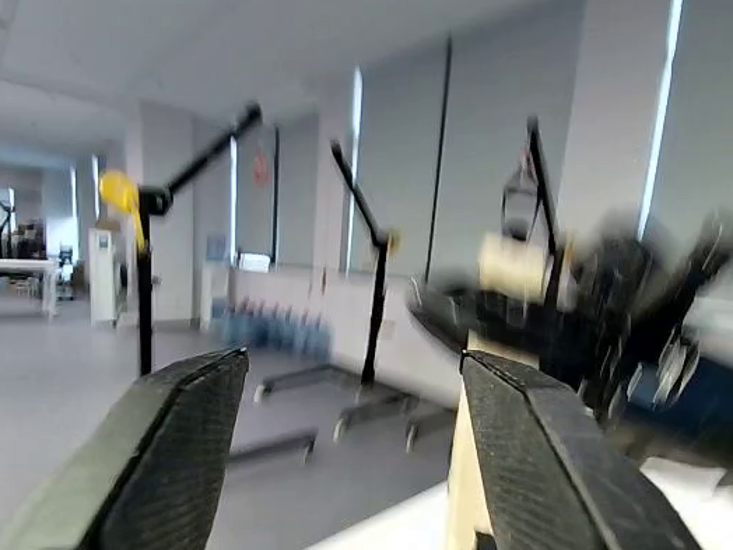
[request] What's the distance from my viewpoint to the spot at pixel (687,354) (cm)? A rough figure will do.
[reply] 20 centimetres.
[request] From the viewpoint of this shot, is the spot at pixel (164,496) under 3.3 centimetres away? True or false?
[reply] False.
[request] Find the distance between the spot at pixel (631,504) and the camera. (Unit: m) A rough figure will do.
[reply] 0.05 metres.
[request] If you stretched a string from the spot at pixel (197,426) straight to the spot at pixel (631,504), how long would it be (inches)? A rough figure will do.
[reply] 3 inches.
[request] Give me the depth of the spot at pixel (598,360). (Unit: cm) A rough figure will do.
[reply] 20 centimetres.
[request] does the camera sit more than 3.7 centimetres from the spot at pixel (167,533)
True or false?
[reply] True.
